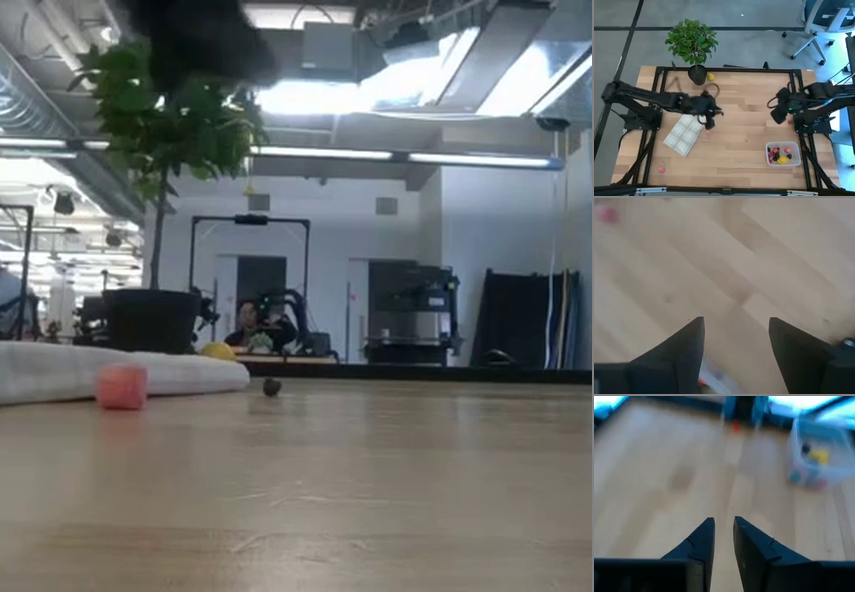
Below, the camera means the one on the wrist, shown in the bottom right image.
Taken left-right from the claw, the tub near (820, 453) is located 261 millimetres to the right.
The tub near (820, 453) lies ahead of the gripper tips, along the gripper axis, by 337 millimetres.
